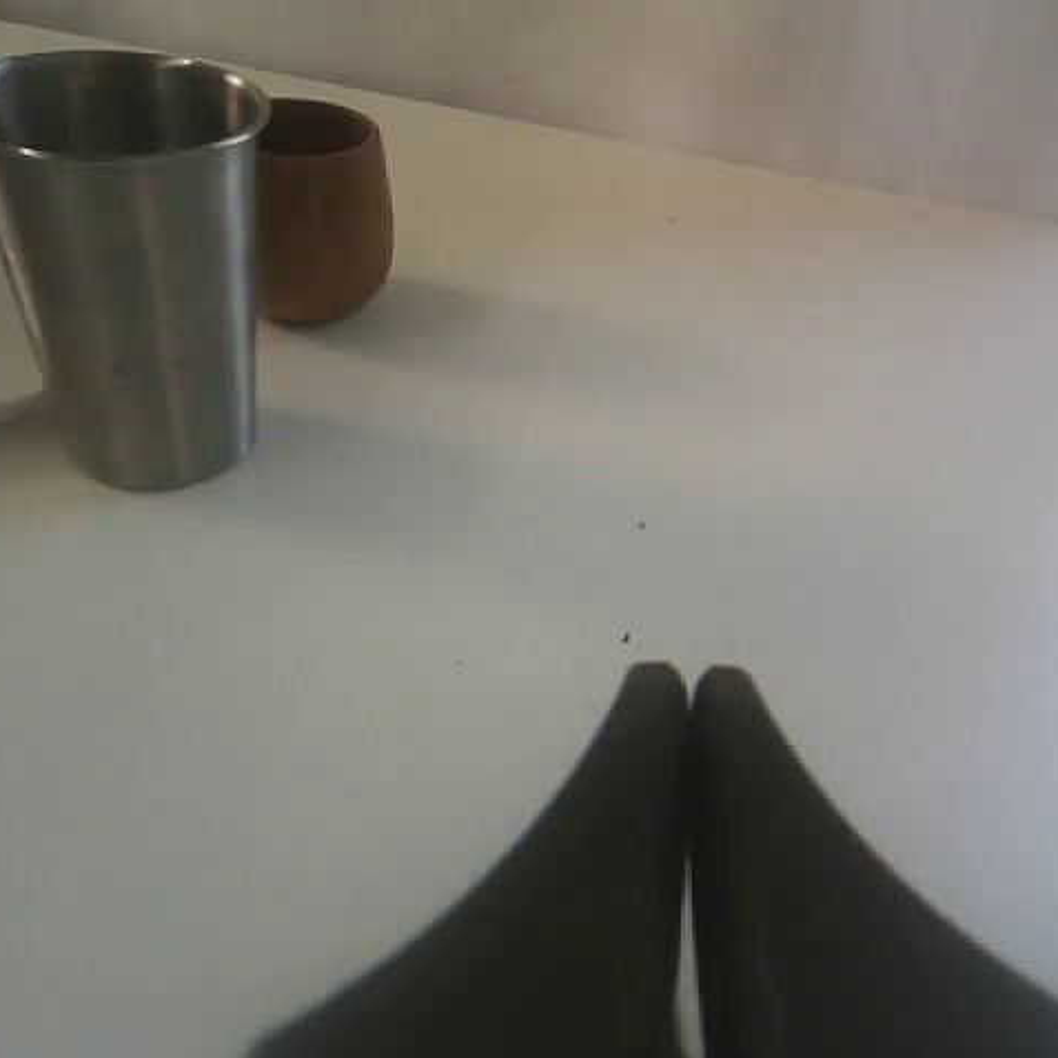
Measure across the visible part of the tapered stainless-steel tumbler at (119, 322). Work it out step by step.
Actual size ≈ 14.4 cm
Edge pixels: (119, 52), (119, 484)
Apparent size = 484 - 52 = 432 px
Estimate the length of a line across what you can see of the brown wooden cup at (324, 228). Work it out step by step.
Actual size ≈ 9.5 cm
Edge pixels: (324, 103), (324, 322)
Apparent size = 322 - 103 = 219 px
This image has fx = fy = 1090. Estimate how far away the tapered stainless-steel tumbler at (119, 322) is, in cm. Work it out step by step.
Distance = focal length · actual size / apparent size = 1090 · 14.4 / 432 = 36.3 cm
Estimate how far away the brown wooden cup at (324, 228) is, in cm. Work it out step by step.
Distance = focal length · actual size / apparent size = 1090 · 9.5 / 219 = 47.3 cm
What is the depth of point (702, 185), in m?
0.70
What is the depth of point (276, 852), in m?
0.28
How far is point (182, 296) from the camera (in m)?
0.34
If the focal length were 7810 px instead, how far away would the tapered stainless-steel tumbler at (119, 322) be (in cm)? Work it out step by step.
Distance = focal length · actual size / apparent size = 7810 · 14.4 / 432 = 260.3 cm
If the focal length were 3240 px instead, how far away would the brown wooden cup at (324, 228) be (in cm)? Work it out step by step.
Distance = focal length · actual size / apparent size = 3240 · 9.5 / 219 = 140.5 cm
